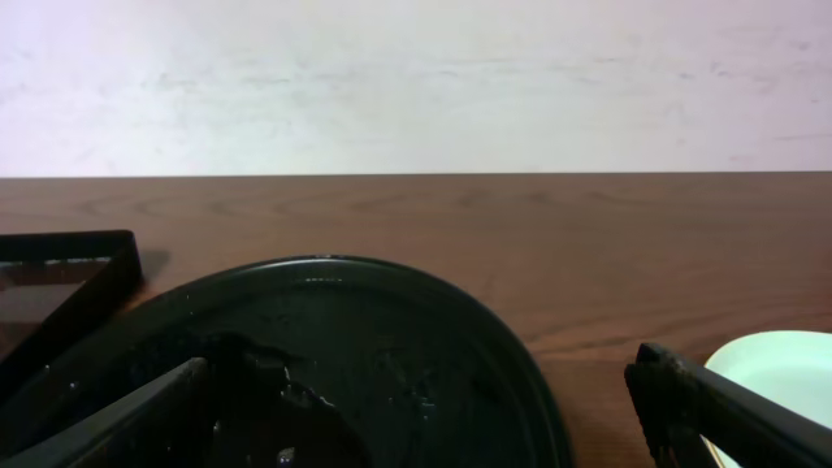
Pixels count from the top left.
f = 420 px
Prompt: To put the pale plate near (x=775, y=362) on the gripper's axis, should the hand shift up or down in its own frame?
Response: down

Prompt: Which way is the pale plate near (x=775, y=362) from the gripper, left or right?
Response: right

